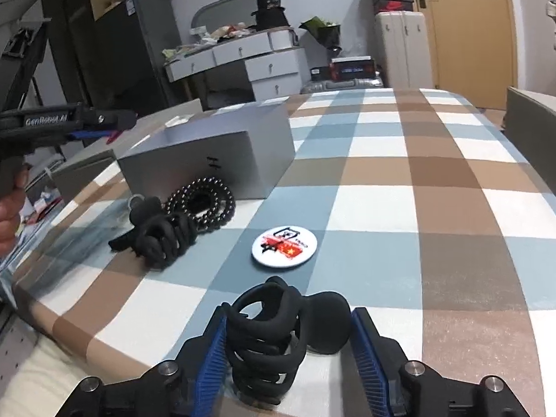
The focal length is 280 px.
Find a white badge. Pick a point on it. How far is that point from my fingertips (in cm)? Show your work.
Where the fingertips would meet: at (295, 317), depth ≈ 12.9 cm
White badge: at (284, 246), depth ≈ 18.1 cm
Ahead = object depth − fingertip depth = 18.1 − 12.9 = 5.2 cm
Right of the fingertips ≈ -0.7 cm
Down from the fingertips ≈ -3.3 cm
Total distance = √(ahead² + right² + down²) = √(5.2² + (-0.7)² + (-3.3)²) = 6.2 cm
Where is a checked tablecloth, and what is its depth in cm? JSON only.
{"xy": [422, 179], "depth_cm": 22.5}
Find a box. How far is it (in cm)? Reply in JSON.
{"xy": [212, 161], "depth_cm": 23.6}
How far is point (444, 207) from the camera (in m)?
0.190
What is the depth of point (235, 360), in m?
0.100
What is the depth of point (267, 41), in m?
1.422
